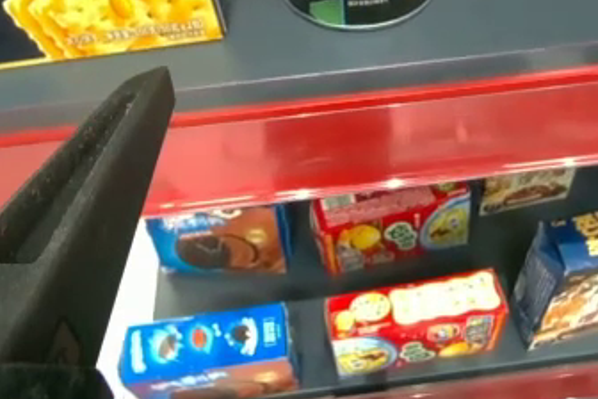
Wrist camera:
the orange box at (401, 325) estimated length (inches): 6
